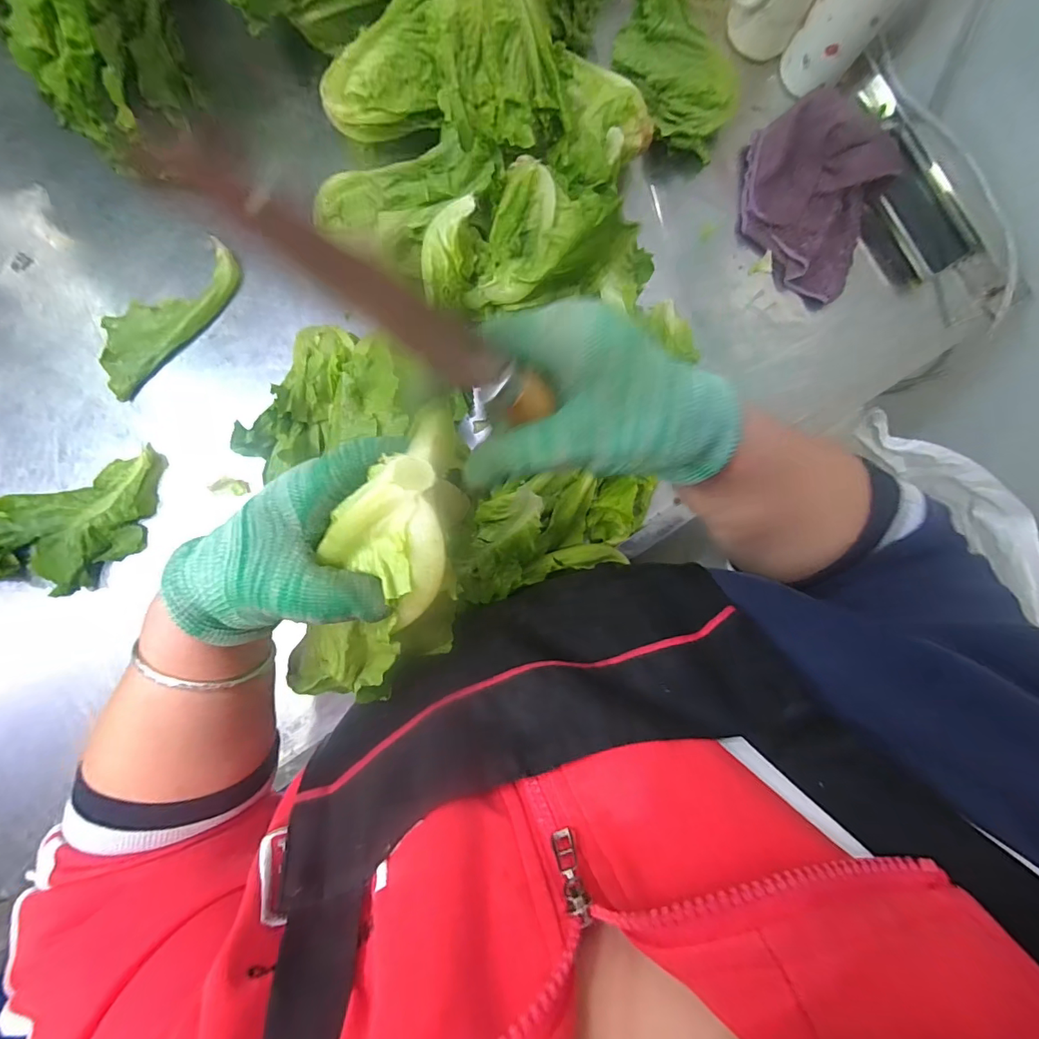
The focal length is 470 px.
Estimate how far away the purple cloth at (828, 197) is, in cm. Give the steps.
Opposite edges: (862, 108), (776, 287)
Physical size ~ 20.3 cm
Size in pixels = sqrt((862 - 776)**2 + (287 - 108)**2) = 199 px
Distance = focal length * physical size / size in pixels = 470 * 20.3 / 199 = 47.9 cm
